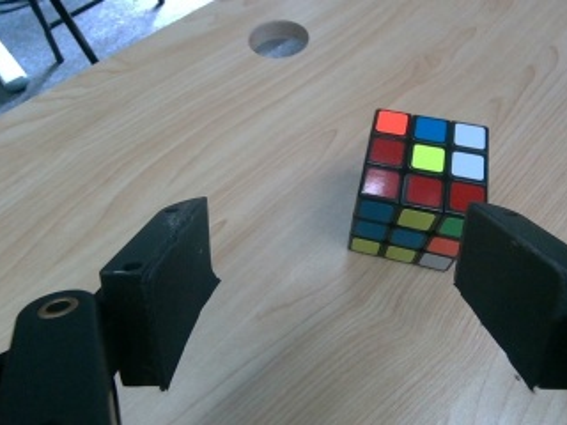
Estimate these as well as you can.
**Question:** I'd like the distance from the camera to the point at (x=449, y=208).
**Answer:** approx. 16.2 cm

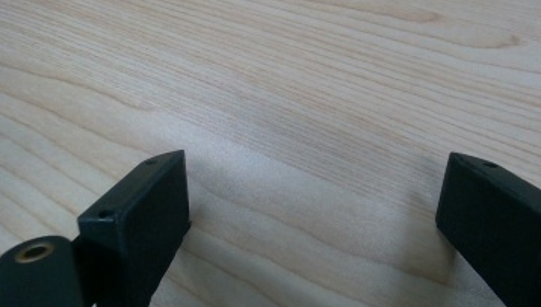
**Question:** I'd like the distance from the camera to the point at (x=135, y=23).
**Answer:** approx. 14.6 cm

